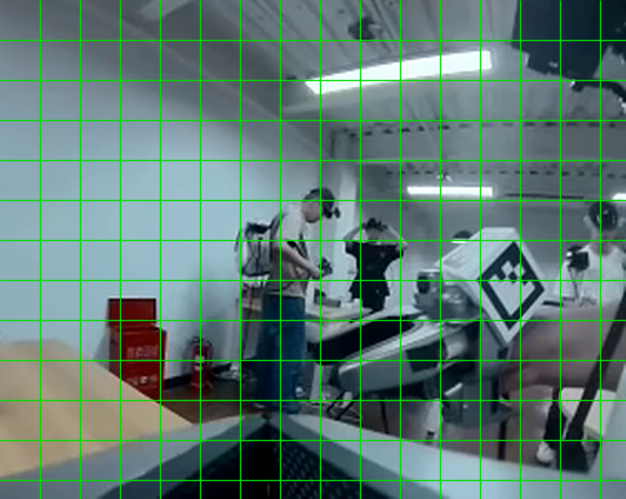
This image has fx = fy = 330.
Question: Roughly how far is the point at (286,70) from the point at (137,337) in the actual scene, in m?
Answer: Roughly 2.26m

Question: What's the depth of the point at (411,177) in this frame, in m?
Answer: Roughly 4.62m

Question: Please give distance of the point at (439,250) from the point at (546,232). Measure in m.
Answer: Roughly 1.53m

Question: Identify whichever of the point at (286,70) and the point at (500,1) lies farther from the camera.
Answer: The point at (286,70)

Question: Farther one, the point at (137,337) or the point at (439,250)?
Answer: The point at (439,250)

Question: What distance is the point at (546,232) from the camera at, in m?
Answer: Roughly 4.23m

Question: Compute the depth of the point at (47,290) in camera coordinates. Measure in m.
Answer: Roughly 1.35m

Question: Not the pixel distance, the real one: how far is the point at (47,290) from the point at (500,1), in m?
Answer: Roughly 2.85m

